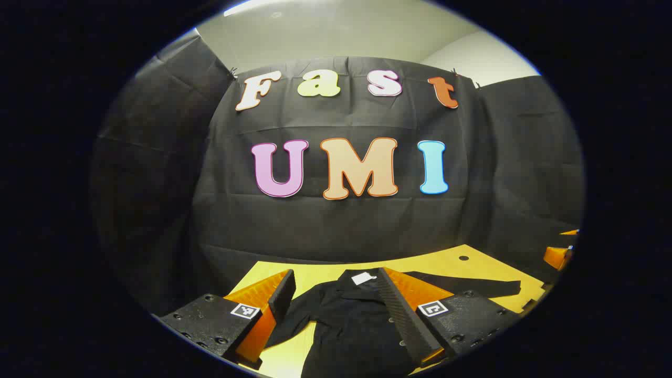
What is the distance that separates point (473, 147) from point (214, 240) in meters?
1.624

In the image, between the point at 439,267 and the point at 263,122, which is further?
the point at 263,122

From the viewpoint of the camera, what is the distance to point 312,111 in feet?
2.427

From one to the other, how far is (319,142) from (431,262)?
79.9cm

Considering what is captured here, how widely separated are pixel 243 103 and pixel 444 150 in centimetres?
119.1

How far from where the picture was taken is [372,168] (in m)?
0.709

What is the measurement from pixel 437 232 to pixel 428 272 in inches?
10.78

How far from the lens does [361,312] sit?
351 millimetres

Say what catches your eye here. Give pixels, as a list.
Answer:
- garment (346,326)
- sleeve (472,285)

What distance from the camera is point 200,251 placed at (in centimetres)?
68.5

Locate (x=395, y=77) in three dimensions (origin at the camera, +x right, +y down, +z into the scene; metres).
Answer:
(0.341, -0.732, 0.693)

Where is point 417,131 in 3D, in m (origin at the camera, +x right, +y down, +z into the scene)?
(0.401, -0.330, 0.697)

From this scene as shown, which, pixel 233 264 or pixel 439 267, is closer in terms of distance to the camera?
pixel 439 267

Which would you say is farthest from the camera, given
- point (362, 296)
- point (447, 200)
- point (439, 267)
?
point (447, 200)

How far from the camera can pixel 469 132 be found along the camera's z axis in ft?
2.233

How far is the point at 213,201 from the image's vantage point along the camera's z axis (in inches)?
30.08

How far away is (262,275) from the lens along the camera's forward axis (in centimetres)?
53.1

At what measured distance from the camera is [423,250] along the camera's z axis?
70.8cm
